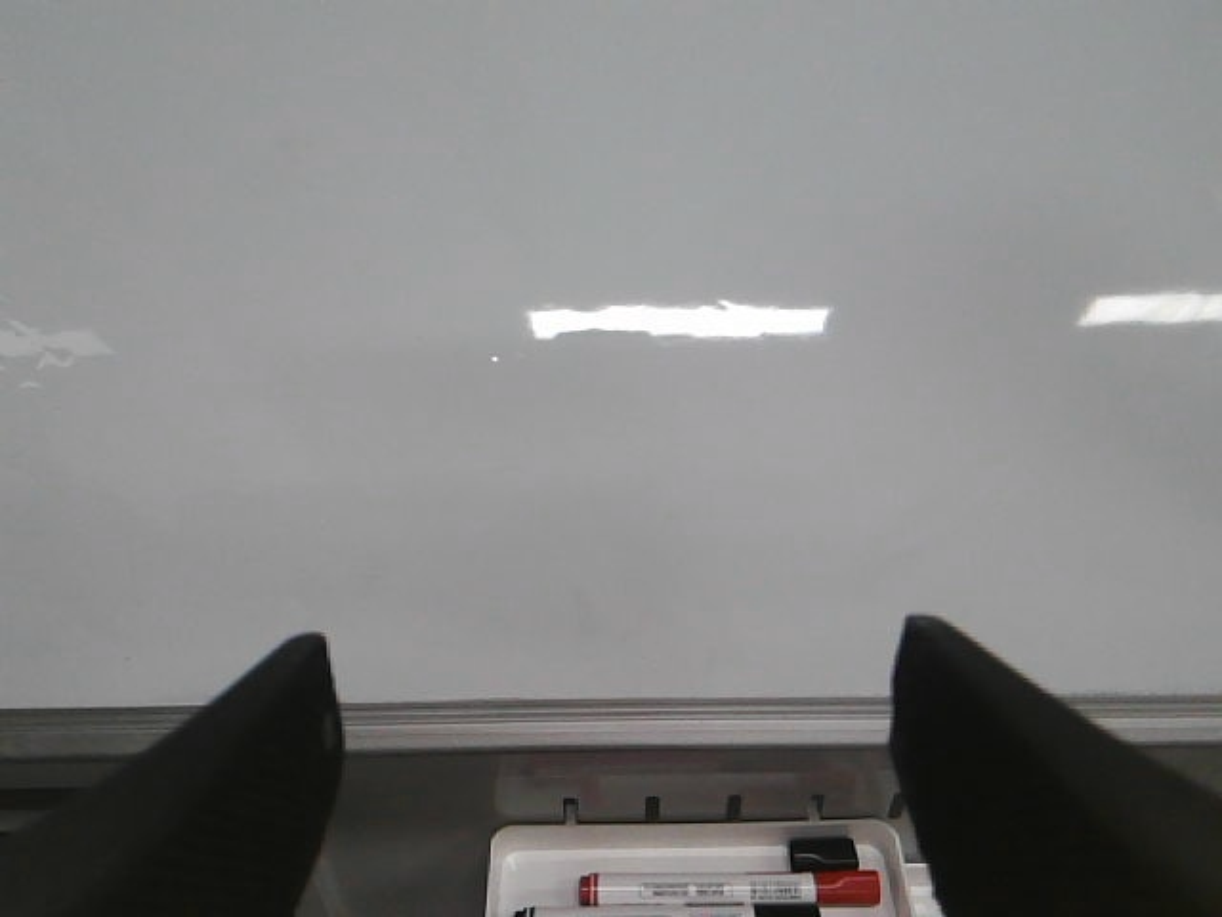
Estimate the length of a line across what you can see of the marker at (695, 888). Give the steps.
Physical size ≈ 14.4 cm
Endpoints: (579, 888), (879, 888)
Size in pixels = 879 − 579 = 300 px
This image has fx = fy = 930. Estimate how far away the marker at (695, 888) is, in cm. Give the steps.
Depth = focal length × physical size / size in pixels = 930 × 14.4 / 300 = 44.6 cm
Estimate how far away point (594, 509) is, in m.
0.347
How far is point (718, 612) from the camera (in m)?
0.351
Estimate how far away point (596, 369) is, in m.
0.341
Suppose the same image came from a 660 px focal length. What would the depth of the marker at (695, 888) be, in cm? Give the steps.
Depth = focal length × physical size / size in pixels = 660 × 14.4 / 300 = 31.7 cm
